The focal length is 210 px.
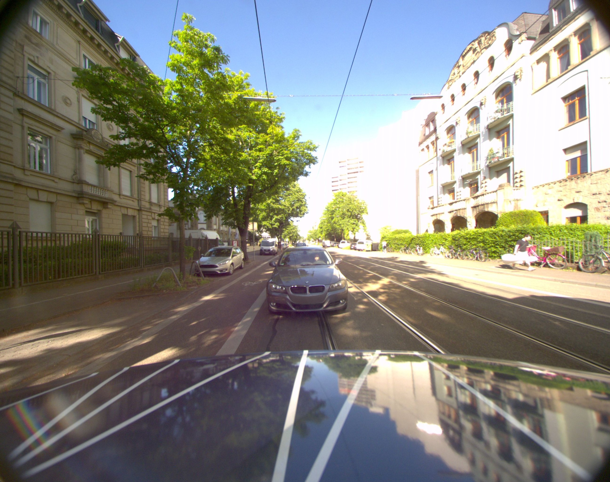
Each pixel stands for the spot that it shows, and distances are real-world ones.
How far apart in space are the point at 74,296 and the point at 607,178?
2565 centimetres

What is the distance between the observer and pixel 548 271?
9.67m

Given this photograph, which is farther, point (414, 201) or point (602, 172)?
point (414, 201)

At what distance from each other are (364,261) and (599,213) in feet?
44.9

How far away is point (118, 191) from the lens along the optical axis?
17110mm

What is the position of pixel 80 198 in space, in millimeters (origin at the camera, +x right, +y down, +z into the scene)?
(-14654, -2898, 13891)

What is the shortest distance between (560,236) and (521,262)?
370 cm

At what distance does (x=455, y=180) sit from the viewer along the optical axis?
23280mm

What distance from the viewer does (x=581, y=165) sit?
583 inches

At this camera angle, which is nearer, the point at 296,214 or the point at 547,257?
the point at 547,257

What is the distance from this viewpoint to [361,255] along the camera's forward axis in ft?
86.1

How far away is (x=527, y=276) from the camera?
909 centimetres

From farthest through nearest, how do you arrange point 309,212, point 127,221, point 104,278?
point 309,212
point 127,221
point 104,278

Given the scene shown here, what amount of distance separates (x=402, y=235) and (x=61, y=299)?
1027 inches

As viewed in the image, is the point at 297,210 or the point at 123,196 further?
the point at 297,210

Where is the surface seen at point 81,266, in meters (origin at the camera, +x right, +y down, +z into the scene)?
(-9.14, 0.92, 8.72)

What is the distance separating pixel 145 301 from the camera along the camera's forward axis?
6488 millimetres

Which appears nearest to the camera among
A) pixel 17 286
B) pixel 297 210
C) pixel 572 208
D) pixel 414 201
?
pixel 17 286

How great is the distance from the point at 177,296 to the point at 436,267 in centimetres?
1333

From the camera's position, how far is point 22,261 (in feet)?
22.3

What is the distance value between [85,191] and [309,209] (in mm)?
34422

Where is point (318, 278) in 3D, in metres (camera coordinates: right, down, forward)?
(0.26, 0.77, 4.72)

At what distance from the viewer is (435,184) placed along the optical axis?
27.7m
